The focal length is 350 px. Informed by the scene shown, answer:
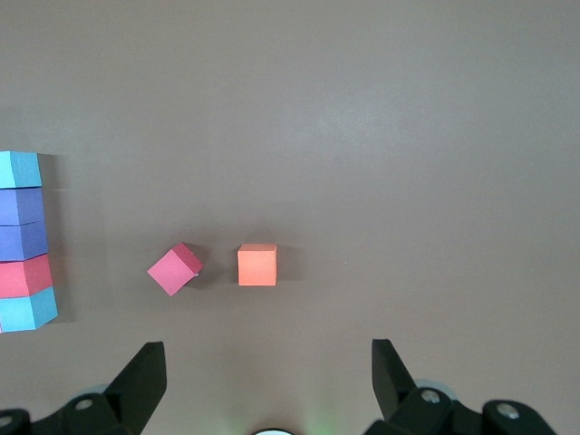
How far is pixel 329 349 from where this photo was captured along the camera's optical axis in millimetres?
672

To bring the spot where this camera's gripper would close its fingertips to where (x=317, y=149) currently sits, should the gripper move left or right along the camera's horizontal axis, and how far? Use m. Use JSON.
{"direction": "right", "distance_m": 0.055}

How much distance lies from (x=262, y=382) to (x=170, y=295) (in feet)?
0.835

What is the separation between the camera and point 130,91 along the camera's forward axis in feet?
1.983

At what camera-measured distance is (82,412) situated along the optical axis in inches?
3.89

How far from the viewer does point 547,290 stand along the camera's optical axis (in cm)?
65.1

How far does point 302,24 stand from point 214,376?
2.177ft

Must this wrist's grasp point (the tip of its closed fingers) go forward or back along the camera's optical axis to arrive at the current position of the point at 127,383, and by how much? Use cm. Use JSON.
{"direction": "back", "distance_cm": 4.9}

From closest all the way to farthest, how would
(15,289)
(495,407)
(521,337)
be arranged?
(495,407) → (15,289) → (521,337)

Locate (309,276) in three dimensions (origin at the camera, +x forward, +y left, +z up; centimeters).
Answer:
(65.1, -3.2, -10.7)

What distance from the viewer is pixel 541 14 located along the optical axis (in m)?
0.582

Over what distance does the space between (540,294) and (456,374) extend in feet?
0.719

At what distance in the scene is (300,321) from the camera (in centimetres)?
66.4

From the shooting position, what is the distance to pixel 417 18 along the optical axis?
58.5 centimetres

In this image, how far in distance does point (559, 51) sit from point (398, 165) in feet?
1.077

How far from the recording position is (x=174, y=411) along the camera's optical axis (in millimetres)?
693

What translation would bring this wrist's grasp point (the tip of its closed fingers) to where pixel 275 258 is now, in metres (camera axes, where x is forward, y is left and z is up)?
(0.424, 0.018, -0.007)

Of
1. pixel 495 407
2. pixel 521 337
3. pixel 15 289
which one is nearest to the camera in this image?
pixel 495 407

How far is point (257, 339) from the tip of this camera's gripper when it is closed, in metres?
0.536

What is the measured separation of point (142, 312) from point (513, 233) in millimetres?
705

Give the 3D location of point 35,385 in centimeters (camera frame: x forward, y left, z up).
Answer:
(68.4, 50.5, -32.8)

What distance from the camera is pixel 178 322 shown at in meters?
0.665

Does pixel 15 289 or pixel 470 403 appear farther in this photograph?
pixel 470 403

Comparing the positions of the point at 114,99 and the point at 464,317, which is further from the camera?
the point at 464,317

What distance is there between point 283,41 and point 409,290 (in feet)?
1.632

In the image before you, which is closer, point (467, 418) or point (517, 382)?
point (467, 418)

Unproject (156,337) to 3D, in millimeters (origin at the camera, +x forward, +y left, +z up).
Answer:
(669, 261, -228)
